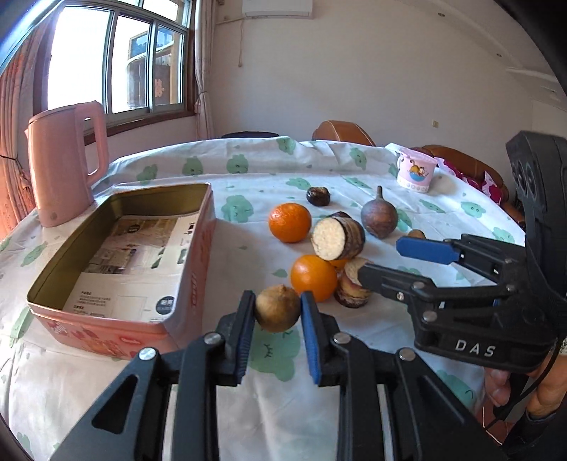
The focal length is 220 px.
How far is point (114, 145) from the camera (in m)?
0.986
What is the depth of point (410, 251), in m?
0.166
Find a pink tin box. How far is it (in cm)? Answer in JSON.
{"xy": [101, 335], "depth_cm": 9.0}
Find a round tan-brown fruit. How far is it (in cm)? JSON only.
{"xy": [278, 304], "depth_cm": 10.4}
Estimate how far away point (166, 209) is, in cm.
25.9
